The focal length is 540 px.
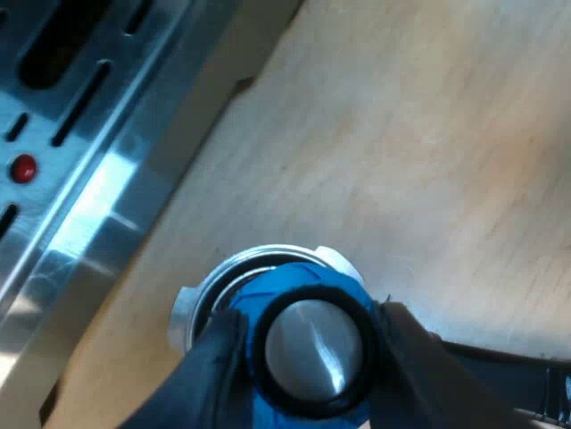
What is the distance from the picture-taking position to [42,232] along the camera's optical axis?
0.617 ft

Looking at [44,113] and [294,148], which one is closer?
[44,113]

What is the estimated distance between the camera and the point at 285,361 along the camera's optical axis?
0.322 ft

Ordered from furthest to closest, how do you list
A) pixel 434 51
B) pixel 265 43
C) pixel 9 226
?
pixel 434 51
pixel 265 43
pixel 9 226

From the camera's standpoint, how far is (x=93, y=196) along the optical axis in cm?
19.2

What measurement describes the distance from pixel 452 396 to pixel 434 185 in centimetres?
17.7

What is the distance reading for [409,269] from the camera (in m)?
0.238

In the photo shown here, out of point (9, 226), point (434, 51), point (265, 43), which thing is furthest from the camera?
point (434, 51)

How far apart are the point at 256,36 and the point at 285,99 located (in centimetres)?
3.5

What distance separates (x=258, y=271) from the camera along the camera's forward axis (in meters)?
0.177

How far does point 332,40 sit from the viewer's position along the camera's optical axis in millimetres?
261

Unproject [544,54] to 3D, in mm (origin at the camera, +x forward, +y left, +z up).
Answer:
(257, -119, 82)

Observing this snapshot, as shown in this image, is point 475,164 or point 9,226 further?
point 475,164

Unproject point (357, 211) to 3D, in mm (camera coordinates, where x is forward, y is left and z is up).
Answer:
(244, -29, 8)

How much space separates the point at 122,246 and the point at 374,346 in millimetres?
137

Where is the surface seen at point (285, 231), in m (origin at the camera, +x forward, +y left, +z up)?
(0.243, 0.003, -0.001)

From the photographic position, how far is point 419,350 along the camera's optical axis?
0.305 feet

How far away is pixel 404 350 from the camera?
0.308 ft

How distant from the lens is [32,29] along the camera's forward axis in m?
0.203

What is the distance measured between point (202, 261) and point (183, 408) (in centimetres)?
16.5

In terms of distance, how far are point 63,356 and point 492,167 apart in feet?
0.644

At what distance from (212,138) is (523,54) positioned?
15.1 cm
